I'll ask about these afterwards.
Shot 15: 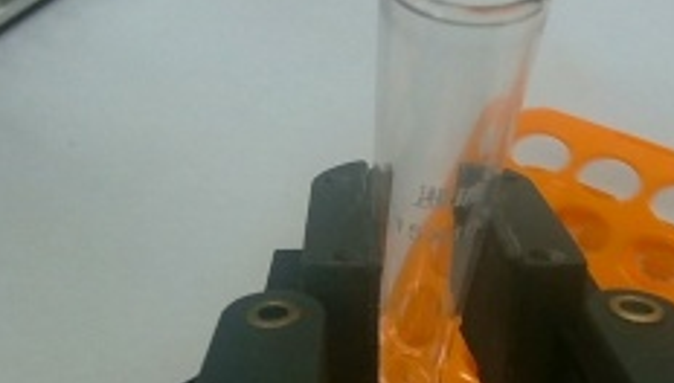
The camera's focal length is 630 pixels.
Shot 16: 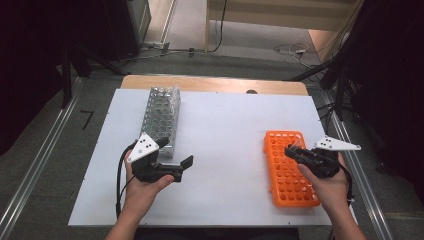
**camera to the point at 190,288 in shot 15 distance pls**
24.1 cm

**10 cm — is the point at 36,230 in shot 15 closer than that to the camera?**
nope

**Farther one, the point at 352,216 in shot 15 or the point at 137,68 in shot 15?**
the point at 137,68 in shot 15

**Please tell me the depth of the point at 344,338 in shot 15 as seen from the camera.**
8.1 cm

